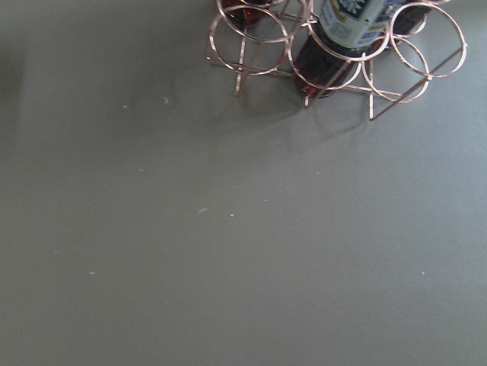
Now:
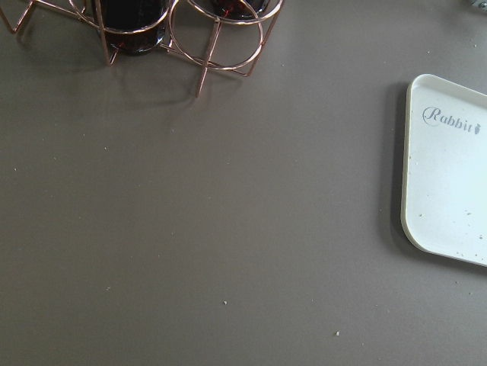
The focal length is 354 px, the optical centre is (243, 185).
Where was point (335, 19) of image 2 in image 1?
[453, 30]
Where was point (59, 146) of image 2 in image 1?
[289, 177]
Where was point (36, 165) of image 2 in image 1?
[278, 194]
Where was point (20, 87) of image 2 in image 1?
[251, 137]
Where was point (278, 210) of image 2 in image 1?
[444, 198]
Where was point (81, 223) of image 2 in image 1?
[318, 231]
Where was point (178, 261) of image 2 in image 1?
[386, 248]
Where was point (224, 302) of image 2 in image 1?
[423, 272]
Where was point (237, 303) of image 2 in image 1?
[431, 272]
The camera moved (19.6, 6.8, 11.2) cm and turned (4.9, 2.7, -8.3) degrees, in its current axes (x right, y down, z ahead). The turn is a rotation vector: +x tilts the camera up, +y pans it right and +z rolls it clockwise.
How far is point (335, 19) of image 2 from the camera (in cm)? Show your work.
Same point in image 1: (453, 30)
Lens distortion: small
Without the rotation = (453, 30) rotated by (-4.9, -2.7, 8.3) degrees = (442, 97)
Shift in x = 442 - 335 = 107 px
Pixels from centre = 442 - 243 = 199 px
Depth = (focal length · move right - pixels from centre · move ahead) / shift = (354 · 19.6 - 199 · 11.2) / 107 = (6938.4 - 2228.8) / 107 = 4709.6 / 107 = 44.0 cm
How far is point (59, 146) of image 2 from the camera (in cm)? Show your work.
Same point in image 1: (289, 177)
Lens distortion: small
Without the rotation = (289, 177) rotated by (-4.9, -2.7, 8.3) degrees = (271, 213)
Shift in x = 271 - 59 = 212 px
Pixels from centre = 271 - 243 = 28 px
Depth = (focal length · move right - pixels from centre · move ahead) / shift = (354 · 19.6 - 28 · 11.2) / 212 = (6938.4 - 313.6) / 212 = 6624.8 / 212 = 31.2 cm
